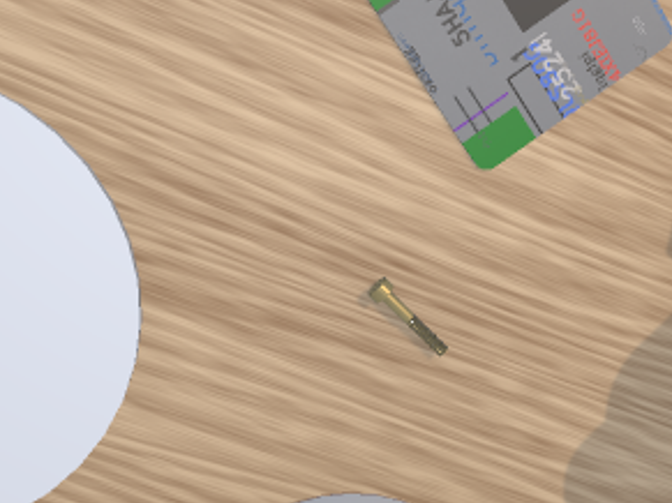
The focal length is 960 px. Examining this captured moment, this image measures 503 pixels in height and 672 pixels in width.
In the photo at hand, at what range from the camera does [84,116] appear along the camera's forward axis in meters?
0.207

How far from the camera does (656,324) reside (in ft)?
0.739

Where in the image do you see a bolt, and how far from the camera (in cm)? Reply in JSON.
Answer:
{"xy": [405, 314], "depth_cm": 21.5}

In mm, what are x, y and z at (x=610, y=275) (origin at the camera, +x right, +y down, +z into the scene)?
(65, 6, 222)

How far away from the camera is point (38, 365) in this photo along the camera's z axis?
0.209m

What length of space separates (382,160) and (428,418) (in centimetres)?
6.2

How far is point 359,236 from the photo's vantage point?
216 millimetres

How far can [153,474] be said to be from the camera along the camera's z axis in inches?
8.64

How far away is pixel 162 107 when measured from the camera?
20.8cm

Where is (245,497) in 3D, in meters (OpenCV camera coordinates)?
(-0.021, 0.057, 0.222)

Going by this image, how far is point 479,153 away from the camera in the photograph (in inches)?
8.45

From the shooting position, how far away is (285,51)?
0.208 meters
